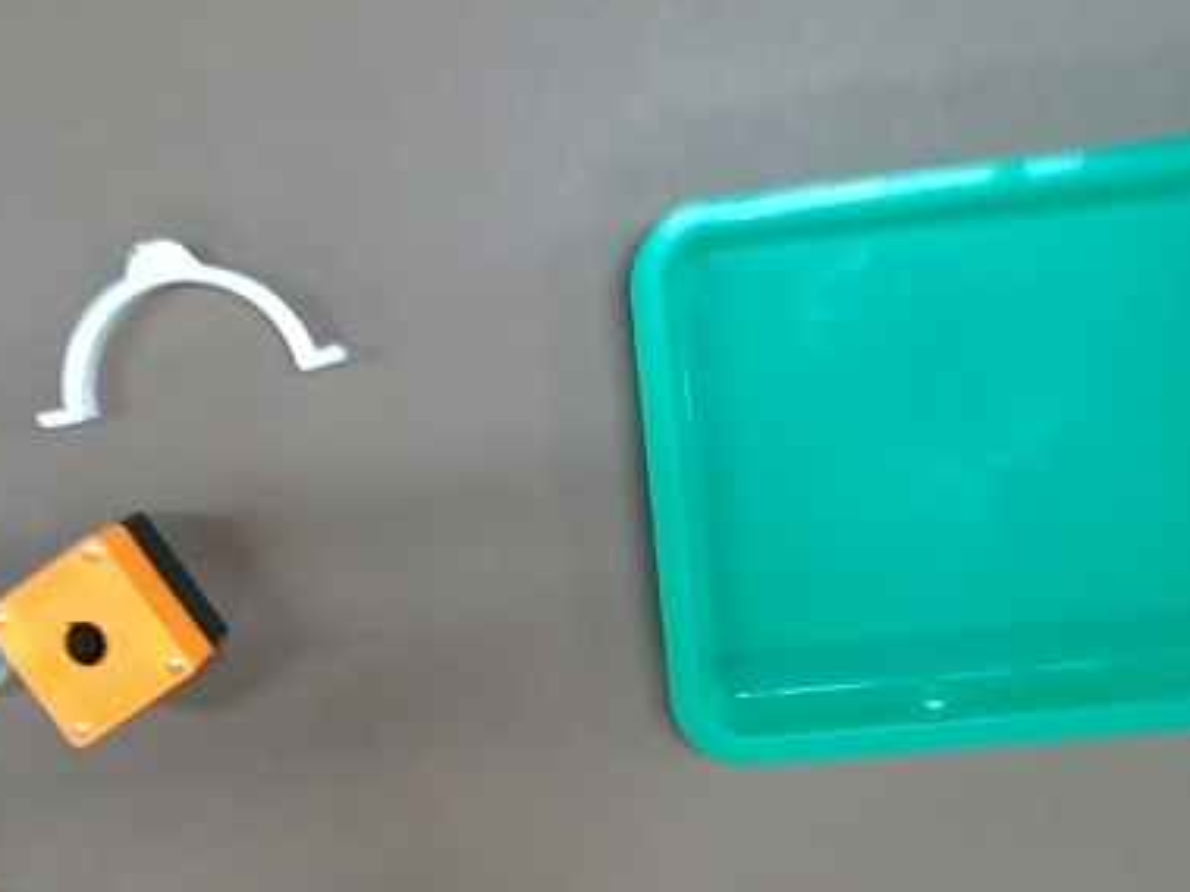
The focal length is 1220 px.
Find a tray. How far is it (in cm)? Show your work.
Pixel: (1034, 450)
Endpoints: (1019, 161), (1073, 734)
Size in the image = √((1073 - 1019)² + (734 - 161)²) = 576 px
Physical size ≈ 26.0 cm
Depth = focal length · physical size / size in the image = 1220 · 26.0 / 576 = 55.1 cm
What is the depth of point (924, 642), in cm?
58.2
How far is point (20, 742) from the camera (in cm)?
63.6
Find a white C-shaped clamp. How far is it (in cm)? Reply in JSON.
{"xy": [161, 262], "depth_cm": 56.5}
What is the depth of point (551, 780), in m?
0.615
